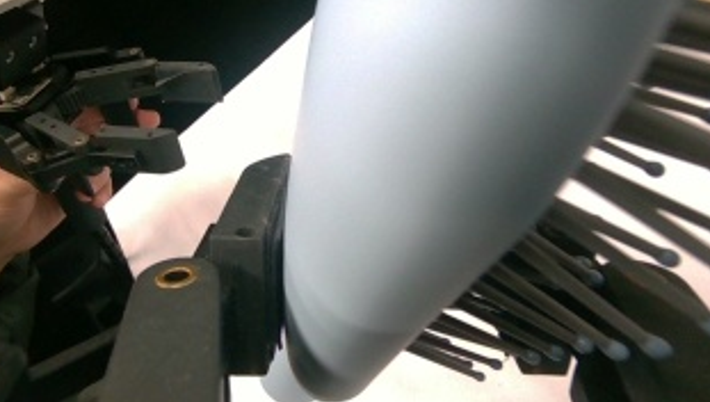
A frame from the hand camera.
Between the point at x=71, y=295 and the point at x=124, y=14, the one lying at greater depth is the point at x=124, y=14.
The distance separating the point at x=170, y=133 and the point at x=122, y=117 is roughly 9 cm.
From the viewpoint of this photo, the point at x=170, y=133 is 24 cm away.
